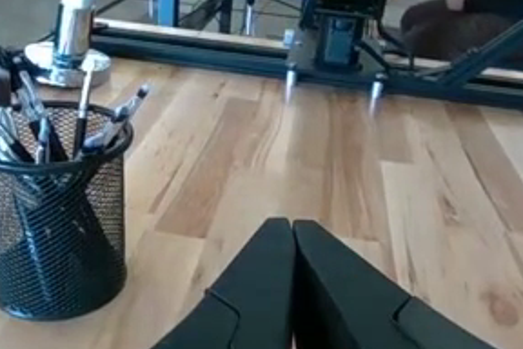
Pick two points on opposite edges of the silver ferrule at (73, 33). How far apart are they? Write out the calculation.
Physical size ~ 6.5 cm
Endpoints: (69, 66), (77, 8)
Apparent size = sqrt((77 - 69)**2 + (66 - 8)**2) = 59 px
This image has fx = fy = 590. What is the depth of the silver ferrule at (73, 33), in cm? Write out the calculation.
Distance = focal length * physical size / apparent size = 590 * 6.5 / 59 = 65.0 cm
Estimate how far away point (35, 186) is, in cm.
28.8
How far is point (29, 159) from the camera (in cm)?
31.6
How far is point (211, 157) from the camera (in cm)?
52.7
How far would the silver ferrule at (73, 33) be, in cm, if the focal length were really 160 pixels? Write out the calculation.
Distance = focal length * physical size / apparent size = 160 * 6.5 / 59 = 17.6 cm
